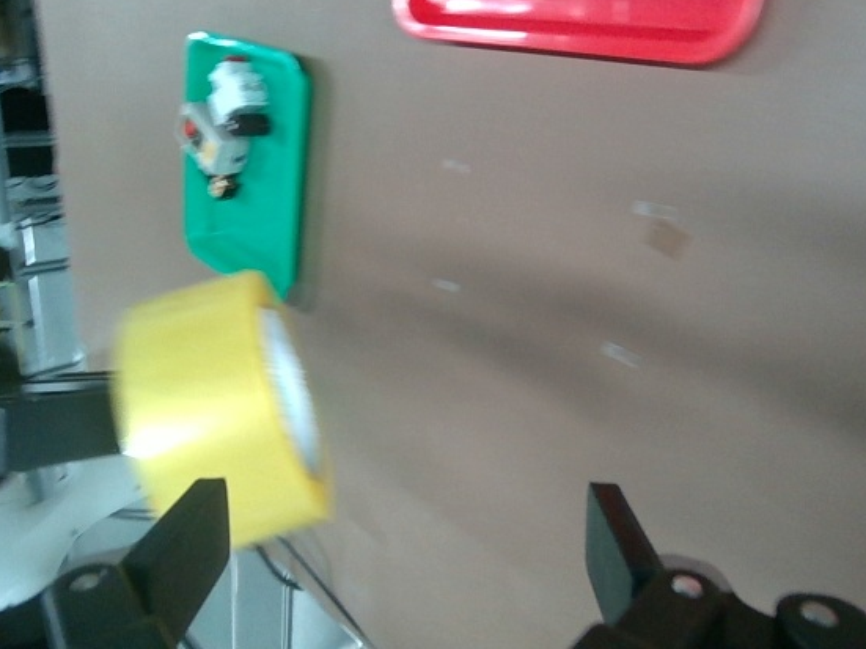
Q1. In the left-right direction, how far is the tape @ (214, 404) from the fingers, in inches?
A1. The arm's lateral step to align the jaws with the tape @ (214, 404) is 4.0 inches to the left.

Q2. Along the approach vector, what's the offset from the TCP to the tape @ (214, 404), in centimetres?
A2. Along the tool axis, the tape @ (214, 404) sits beyond the tool tip by 12.3 centimetres.

